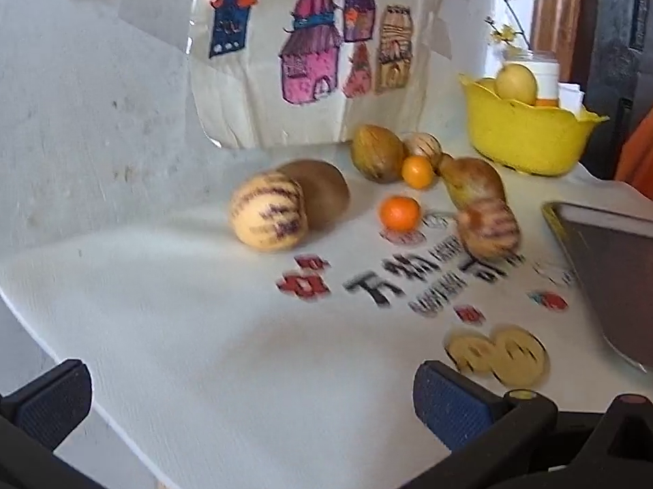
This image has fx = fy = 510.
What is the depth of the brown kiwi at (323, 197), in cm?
38.2
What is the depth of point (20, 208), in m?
0.300
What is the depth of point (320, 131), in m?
0.469
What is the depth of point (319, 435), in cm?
19.7
